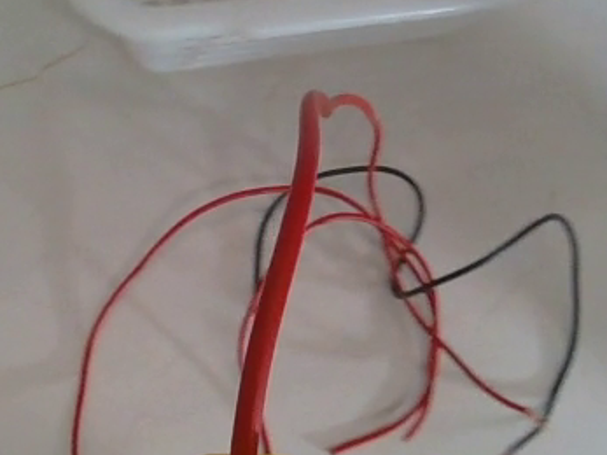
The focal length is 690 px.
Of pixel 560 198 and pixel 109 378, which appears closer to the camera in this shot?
pixel 109 378

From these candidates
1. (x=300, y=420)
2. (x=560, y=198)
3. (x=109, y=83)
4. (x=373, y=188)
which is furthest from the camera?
(x=560, y=198)

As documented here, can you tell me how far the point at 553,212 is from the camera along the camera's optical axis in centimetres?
40.0

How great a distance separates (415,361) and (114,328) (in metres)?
0.150

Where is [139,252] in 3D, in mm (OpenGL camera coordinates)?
(-80, -12, -330)

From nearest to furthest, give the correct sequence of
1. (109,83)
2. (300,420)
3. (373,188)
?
(300,420) < (109,83) < (373,188)

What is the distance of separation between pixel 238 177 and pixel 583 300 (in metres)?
0.199

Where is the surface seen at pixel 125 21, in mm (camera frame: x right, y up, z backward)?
(-66, 76, -249)

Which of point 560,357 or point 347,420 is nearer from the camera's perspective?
point 347,420

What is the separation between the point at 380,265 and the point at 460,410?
8.2 centimetres

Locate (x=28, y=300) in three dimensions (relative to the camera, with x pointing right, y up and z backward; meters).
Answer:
(-0.128, -0.034, -0.309)

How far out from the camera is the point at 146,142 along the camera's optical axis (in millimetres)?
347

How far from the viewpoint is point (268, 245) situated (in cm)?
34.9

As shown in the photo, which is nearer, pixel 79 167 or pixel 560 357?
pixel 79 167

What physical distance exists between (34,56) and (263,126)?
12.4cm

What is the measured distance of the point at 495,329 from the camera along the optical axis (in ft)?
1.212

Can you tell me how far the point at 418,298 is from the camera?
0.363 m

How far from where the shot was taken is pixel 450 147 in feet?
1.293

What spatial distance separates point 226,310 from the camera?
0.334m

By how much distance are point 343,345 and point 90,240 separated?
0.135m

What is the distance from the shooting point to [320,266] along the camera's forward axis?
0.353 m

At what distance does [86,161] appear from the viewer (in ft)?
1.101

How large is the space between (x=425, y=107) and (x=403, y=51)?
0.036 meters
